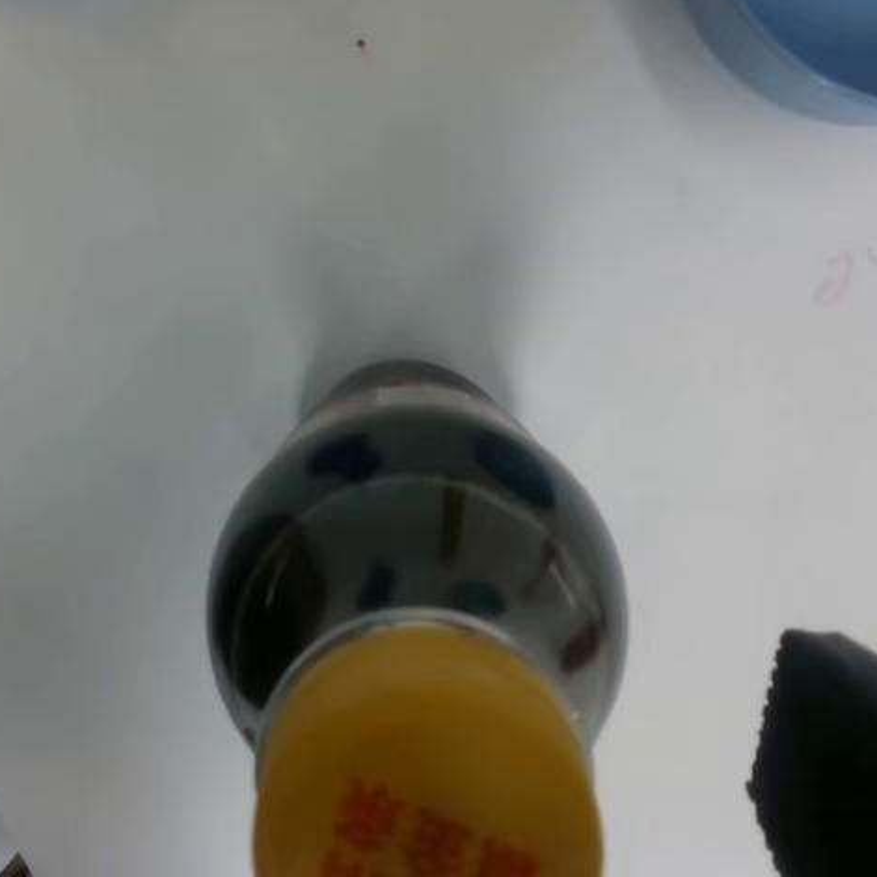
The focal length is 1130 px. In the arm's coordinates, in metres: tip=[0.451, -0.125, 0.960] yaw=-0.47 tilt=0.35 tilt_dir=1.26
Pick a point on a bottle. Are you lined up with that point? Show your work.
Bottle: pixel (423, 542)
Going straight down, the gripper lands at: (329, 713)
Gap right in the image ≈ 0.012 m
Gap up in the image ≈ 0.015 m
Image right, in the arm's axes = (cos(yaw), sin(yaw)) = (cos(-0.47), sin(-0.47)) = (0.892, -0.453)
Image up, in the arm's axes = (-sin(yaw), cos(yaw)) = (0.453, 0.892)
Move = gap right · image right + gap up · image up = 0.012 · (0.892, -0.453) + 0.015 · (0.453, 0.892) = (0.017, 0.008) m
New position = tip + move = (0.451, -0.125) + (0.017, 0.008) = (0.468, -0.117) m
Length of the move = √(0.017² + 0.008²) = 0.019 m
Lined up (within 0.02 m)? 0.019 < 0.02, so yes
